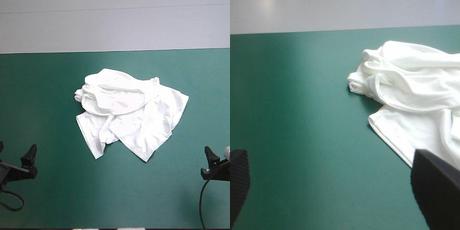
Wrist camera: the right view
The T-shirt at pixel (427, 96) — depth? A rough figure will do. 41 cm.
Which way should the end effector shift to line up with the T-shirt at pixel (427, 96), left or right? Right.
